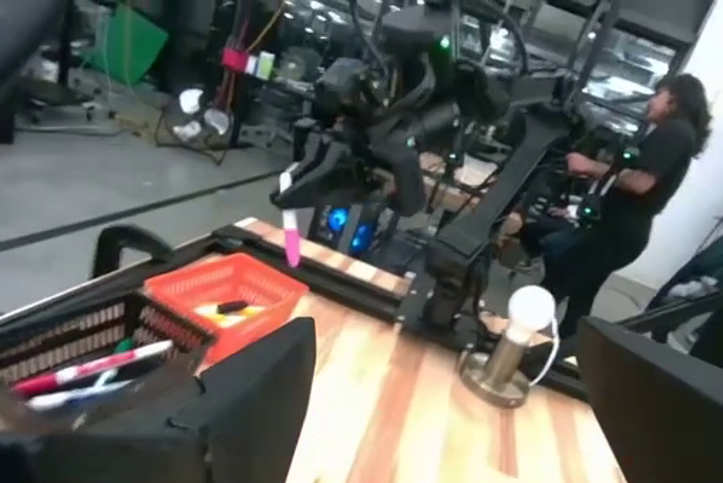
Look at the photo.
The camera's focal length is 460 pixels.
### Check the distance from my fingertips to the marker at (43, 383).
I estimate 0.42 metres.

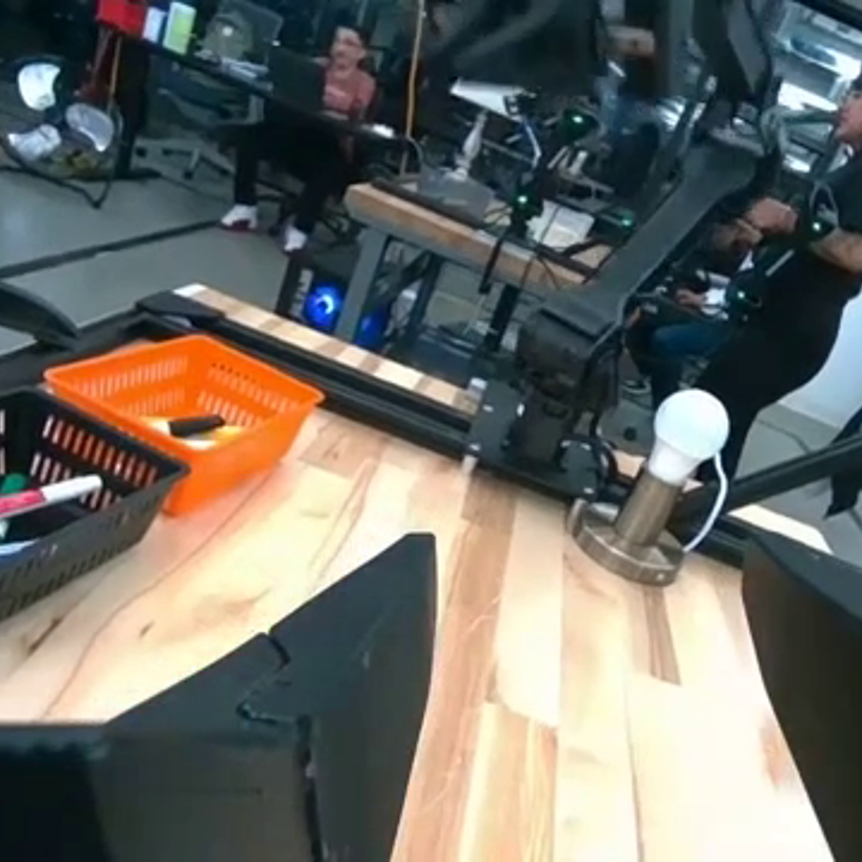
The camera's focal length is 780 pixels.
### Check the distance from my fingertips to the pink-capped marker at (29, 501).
I estimate 0.40 metres.

